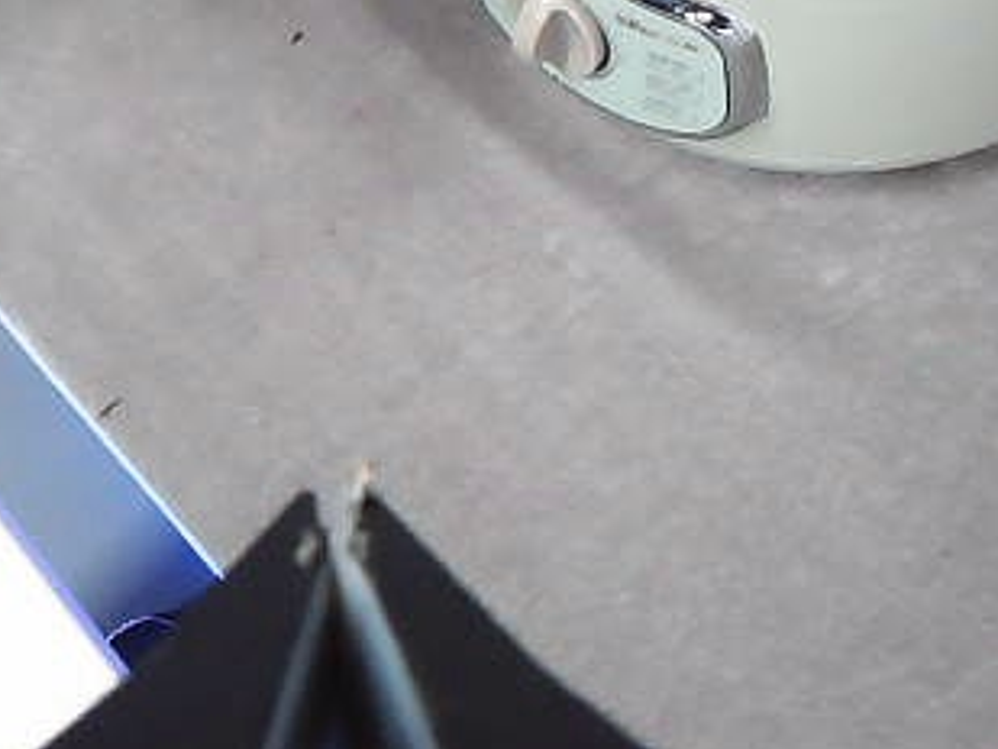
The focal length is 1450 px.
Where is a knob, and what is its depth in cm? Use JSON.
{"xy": [557, 33], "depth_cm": 43.7}
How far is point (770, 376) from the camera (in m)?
0.469
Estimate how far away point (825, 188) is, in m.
0.489
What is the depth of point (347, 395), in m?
0.499
